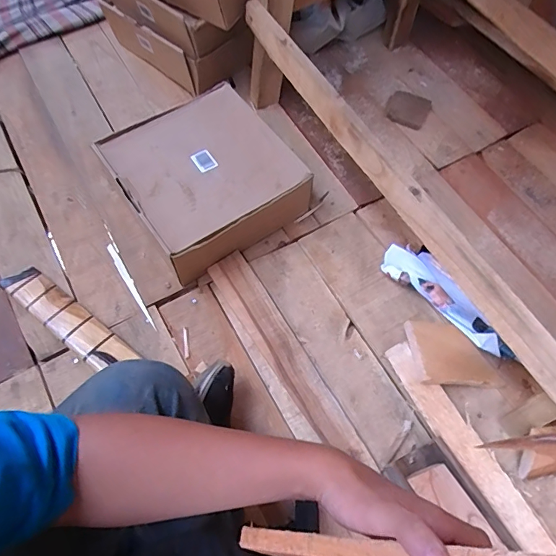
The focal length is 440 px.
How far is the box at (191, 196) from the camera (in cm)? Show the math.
Opposite edges: (141, 219), (278, 136)
True size: about 26.6 cm
Size in pixels = sqrt((278 - 141)^2 + (219 - 136)^2) = 160 px
Depth = focal length * true size / size in pixels = 440 * 26.6 / 160 = 73.2 cm
